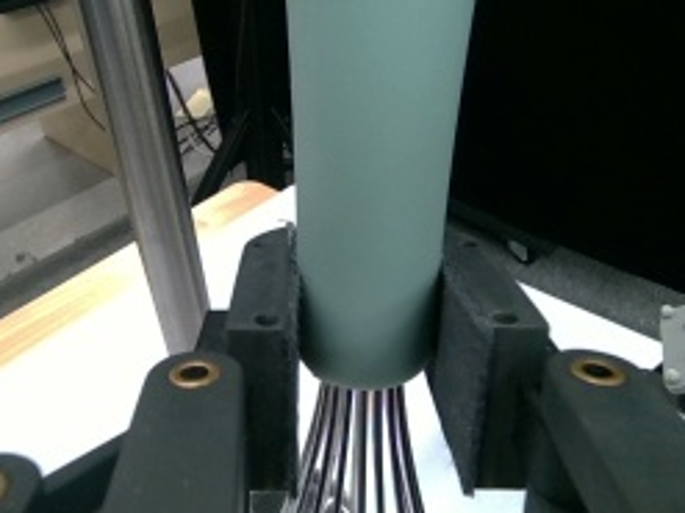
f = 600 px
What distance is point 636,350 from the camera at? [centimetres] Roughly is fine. 46 centimetres
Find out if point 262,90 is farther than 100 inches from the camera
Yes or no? No
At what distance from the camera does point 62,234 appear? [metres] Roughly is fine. 1.64 metres
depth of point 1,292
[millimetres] 1459 millimetres
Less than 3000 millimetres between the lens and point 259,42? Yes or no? Yes
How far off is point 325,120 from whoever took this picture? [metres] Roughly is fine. 0.08 metres
